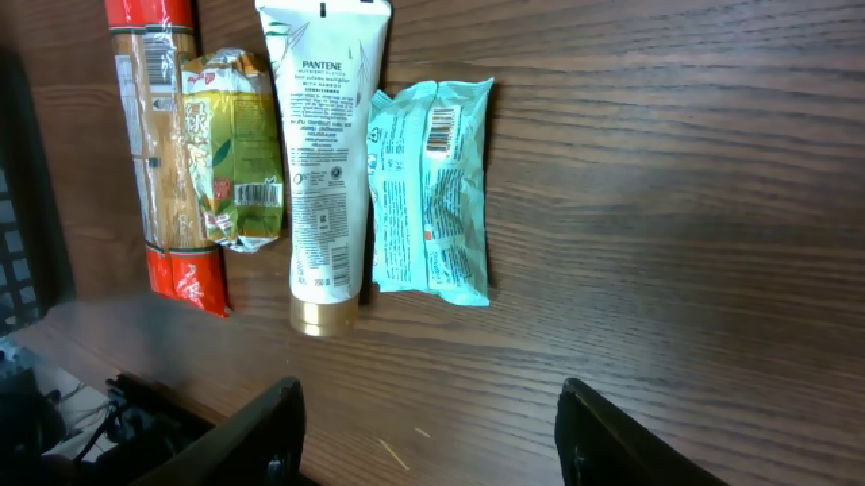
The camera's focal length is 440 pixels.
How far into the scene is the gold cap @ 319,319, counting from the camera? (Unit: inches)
The depth is 11 in.
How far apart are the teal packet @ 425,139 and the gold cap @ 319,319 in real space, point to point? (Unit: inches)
Best guess: 5 in.
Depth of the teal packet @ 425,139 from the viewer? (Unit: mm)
The depth is 236 mm.
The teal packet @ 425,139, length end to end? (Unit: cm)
12 cm end to end.
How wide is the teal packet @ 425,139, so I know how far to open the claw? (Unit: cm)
7 cm or so.
